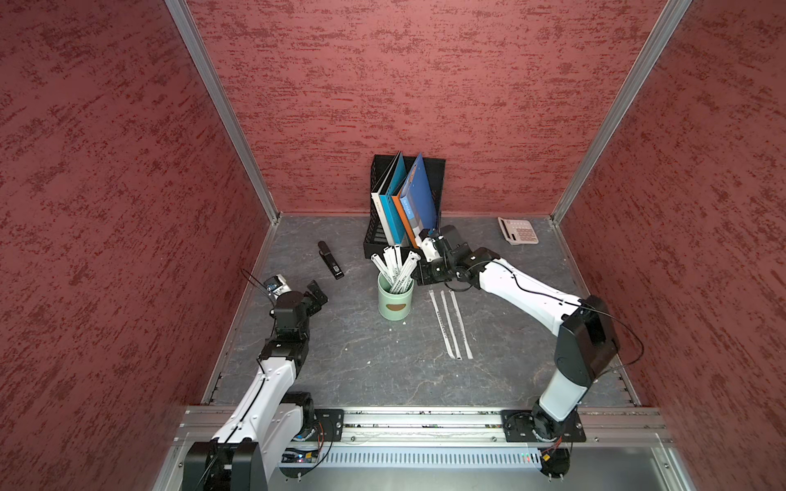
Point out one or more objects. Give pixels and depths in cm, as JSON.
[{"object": "blue folder", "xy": [420, 204], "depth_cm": 101.8}, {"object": "teal book", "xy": [387, 202], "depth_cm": 87.9}, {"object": "aluminium front rail", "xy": [392, 428], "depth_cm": 76.6}, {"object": "black stapler", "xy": [324, 252], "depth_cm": 106.5}]
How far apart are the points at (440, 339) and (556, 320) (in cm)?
47.3
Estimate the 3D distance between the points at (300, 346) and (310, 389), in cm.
26.0
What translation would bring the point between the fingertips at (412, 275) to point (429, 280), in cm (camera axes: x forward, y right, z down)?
-9.5, 4.0, 0.3
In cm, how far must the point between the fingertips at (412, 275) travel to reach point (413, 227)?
16.6
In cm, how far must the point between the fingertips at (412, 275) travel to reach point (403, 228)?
17.8
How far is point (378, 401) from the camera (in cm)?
79.4
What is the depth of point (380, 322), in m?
0.938
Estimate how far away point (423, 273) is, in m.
0.754
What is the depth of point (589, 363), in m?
0.463
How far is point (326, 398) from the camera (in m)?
0.800
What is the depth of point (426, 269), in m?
0.764
